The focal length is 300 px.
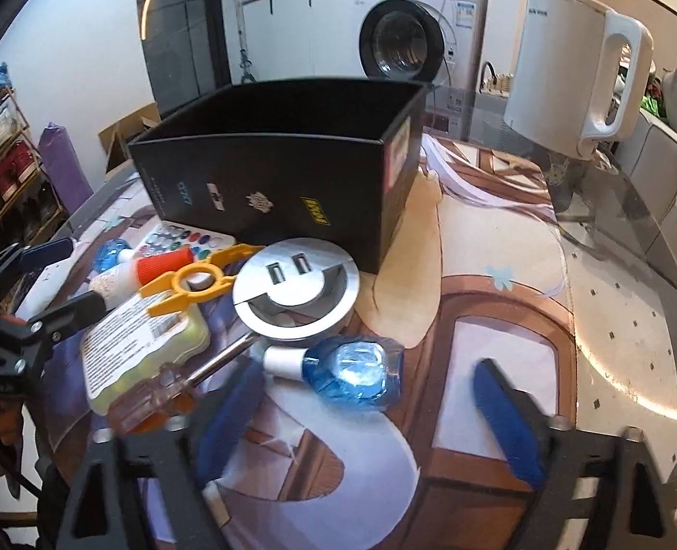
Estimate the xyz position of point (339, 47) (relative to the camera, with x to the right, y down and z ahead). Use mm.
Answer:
(-30, -1251, 1270)

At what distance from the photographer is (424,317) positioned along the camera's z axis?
136 mm

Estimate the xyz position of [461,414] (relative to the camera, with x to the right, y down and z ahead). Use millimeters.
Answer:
(49, 57, 103)

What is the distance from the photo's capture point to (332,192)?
0.126 meters

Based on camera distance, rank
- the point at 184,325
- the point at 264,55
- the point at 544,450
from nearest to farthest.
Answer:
the point at 544,450, the point at 184,325, the point at 264,55

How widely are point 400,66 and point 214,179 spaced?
134.0 centimetres

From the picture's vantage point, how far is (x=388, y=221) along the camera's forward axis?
14.8 centimetres

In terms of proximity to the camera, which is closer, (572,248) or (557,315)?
(557,315)

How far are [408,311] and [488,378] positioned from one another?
0.055 metres

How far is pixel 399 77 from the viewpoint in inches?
41.33

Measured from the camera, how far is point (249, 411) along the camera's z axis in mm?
96

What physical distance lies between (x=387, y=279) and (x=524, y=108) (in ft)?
1.077

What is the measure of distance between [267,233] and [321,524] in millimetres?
145

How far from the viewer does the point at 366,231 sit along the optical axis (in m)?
0.136

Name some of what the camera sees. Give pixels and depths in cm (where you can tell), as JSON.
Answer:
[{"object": "blue bottle", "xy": [350, 371], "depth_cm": 10.3}, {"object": "table", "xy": [643, 318]}, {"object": "black box", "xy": [277, 179], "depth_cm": 13.1}]

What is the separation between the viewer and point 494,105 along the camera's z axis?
1.378 ft

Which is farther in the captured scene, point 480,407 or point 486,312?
point 486,312

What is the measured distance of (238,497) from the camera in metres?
0.087
